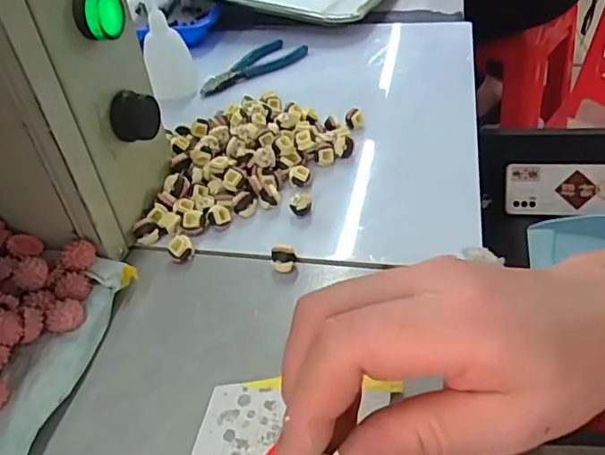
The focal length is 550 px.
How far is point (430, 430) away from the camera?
17.1 cm

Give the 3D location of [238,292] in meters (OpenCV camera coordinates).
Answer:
(-0.039, 0.040, 0.336)

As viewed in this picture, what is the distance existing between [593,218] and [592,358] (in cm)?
65.2

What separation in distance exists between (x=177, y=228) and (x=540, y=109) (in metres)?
1.577

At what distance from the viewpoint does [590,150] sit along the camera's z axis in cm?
81.2

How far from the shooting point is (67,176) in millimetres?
307

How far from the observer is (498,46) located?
4.370ft

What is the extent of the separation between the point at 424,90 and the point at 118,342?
339 millimetres

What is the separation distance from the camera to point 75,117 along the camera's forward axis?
30.7 centimetres

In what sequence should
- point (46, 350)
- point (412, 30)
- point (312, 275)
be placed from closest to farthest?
point (46, 350), point (312, 275), point (412, 30)

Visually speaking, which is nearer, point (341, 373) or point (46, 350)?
point (341, 373)

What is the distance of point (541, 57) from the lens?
4.740ft

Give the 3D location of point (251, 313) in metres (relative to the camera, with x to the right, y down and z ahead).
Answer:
(-0.030, 0.050, 0.321)

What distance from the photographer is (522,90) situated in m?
1.572

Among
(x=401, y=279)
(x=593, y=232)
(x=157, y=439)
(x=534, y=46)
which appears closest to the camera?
(x=401, y=279)

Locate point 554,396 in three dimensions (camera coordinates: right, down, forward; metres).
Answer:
(0.078, 0.052, 0.170)

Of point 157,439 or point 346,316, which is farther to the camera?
point 157,439

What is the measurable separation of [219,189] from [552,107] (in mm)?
1580

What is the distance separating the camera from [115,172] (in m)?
0.345

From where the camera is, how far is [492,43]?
4.332ft

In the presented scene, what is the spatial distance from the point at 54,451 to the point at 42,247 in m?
0.131

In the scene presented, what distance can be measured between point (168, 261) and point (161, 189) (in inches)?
2.35
